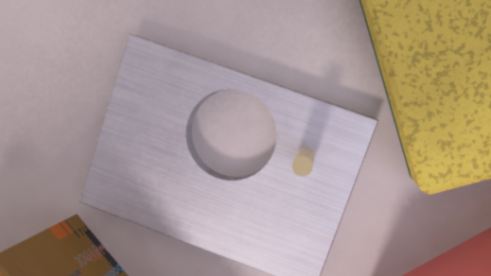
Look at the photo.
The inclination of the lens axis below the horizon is 79 deg.
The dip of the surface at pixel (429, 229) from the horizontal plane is 0 deg.
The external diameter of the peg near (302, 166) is 0.7 cm.
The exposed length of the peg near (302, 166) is 2.7 cm.
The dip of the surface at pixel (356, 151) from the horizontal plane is 0 deg.
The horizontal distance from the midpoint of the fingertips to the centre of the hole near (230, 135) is 3.4 cm.
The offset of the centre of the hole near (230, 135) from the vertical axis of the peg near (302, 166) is 3.1 cm.
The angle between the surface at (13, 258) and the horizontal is 90 deg.
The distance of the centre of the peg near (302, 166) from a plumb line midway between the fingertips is 2.9 cm.
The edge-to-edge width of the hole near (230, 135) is 3.6 cm.
